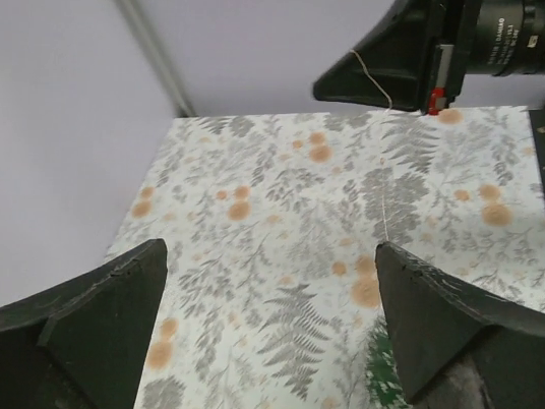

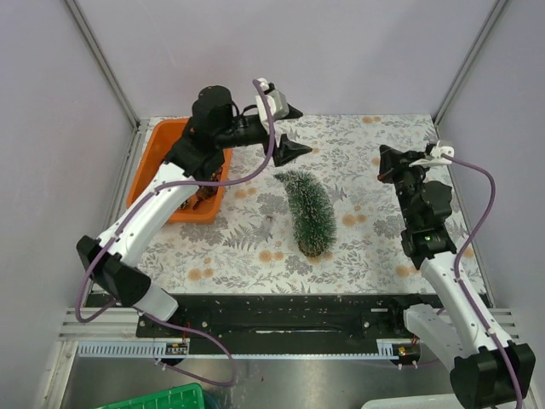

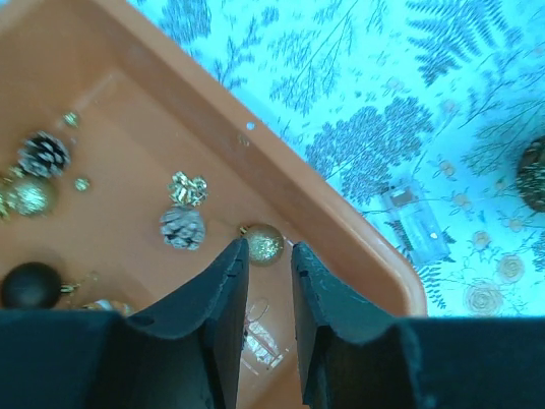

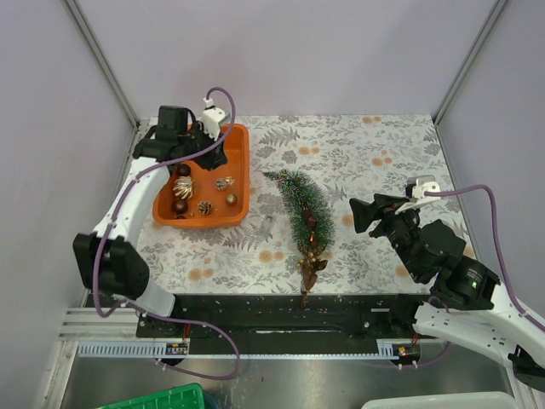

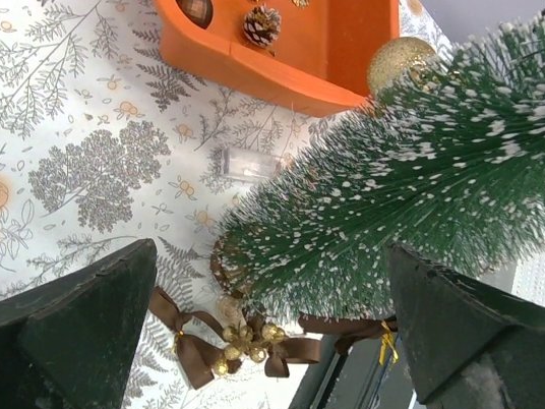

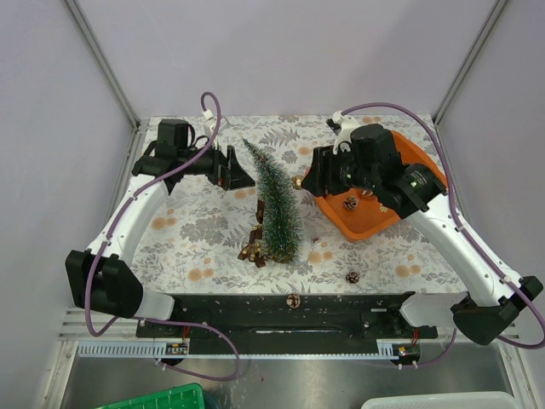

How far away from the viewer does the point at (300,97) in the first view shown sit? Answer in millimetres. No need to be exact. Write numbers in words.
Eight hundred twenty-three millimetres
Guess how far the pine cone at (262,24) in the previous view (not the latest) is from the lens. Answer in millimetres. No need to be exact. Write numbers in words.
Four hundred forty-two millimetres
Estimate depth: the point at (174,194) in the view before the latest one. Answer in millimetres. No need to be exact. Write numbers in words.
Three hundred ninety-seven millimetres
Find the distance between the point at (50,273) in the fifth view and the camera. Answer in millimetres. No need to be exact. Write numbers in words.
Three hundred twenty-eight millimetres
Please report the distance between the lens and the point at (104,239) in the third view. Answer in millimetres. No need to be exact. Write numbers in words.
Three hundred sixty-eight millimetres
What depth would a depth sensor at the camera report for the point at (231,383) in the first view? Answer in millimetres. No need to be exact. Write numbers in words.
Five hundred thirty millimetres
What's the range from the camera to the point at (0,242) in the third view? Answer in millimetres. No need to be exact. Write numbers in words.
Three hundred sixty-four millimetres
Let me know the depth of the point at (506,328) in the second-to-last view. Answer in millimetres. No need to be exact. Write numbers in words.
Seventy-three millimetres
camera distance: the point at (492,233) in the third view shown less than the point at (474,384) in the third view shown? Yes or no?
No
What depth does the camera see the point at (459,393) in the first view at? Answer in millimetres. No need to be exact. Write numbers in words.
Eighty-three millimetres
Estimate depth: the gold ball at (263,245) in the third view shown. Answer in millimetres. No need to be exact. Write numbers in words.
Three hundred fifty-six millimetres
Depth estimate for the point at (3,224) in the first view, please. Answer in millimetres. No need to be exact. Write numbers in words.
Five hundred thirty-two millimetres
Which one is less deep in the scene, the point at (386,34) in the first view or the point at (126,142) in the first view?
The point at (386,34) in the first view
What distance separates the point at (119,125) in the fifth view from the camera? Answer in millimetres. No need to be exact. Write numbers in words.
Three hundred eighty-one millimetres
